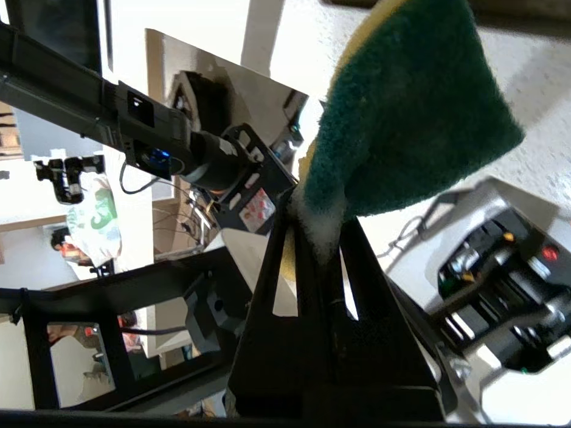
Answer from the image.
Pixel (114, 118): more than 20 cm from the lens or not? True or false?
true
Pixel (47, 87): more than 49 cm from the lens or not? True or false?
false
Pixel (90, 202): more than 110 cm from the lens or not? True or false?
true
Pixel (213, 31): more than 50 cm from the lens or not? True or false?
true
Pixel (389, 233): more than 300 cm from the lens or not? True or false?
false
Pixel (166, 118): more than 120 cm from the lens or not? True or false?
false
